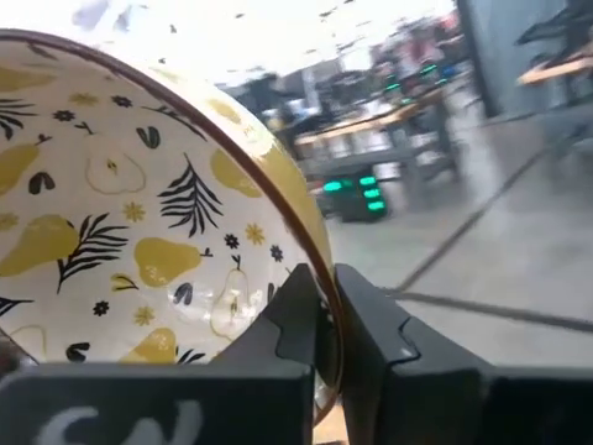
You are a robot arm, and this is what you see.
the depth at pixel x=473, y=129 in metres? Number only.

3.91

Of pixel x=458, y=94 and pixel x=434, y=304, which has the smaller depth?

pixel x=434, y=304

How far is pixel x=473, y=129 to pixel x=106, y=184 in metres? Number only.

4.26

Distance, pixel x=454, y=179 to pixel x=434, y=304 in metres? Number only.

1.90

